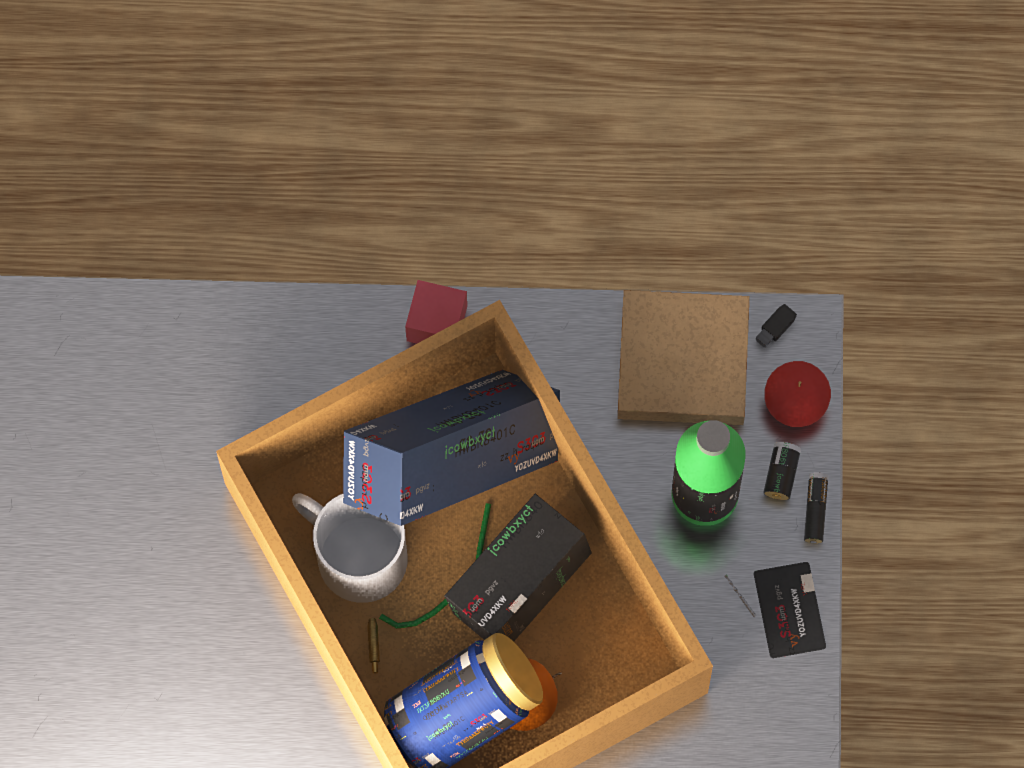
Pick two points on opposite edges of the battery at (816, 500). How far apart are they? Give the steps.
Real span ≈ 6.8 cm
Opposite edges: (813, 542), (819, 473)
Apparent span = √((819 - 813)² + (542 - 473)²) = 69 px
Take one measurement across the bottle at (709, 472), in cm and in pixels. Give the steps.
Real span ≈ 6.2 cm
Opposite edges: (674, 467), (741, 478)
Apparent span = √((741 - 674)² + (478 - 467)²) = 68 px
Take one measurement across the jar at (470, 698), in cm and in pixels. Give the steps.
Real span ≈ 14.4 cm
Opposite edges: (398, 747), (528, 660)
Apparent span = √((528 - 398)² + (747 - 660)²) = 156 px
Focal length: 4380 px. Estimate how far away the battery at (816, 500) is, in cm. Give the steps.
Distance from the camera = focal length · real span / apparent span = 4380 · 6.8 / 69 = 431.7 cm
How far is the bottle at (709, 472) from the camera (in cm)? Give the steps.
Distance from the camera = focal length · real span / apparent span = 4380 · 6.2 / 68 = 399.4 cm
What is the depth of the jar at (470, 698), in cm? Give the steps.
Distance from the camera = focal length · real span / apparent span = 4380 · 14.4 / 156 = 404.3 cm
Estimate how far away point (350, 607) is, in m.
4.128
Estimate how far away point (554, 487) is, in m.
4.159
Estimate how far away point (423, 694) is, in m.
3.984
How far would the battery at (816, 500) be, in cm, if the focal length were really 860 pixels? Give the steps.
Distance from the camera = focal length · real span / apparent span = 860 · 6.8 / 69 = 84.8 cm
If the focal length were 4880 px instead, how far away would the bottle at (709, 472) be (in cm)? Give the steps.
Distance from the camera = focal length · real span / apparent span = 4880 · 6.2 / 68 = 444.9 cm
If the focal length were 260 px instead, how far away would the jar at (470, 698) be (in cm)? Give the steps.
Distance from the camera = focal length · real span / apparent span = 260 · 14.4 / 156 = 24.0 cm
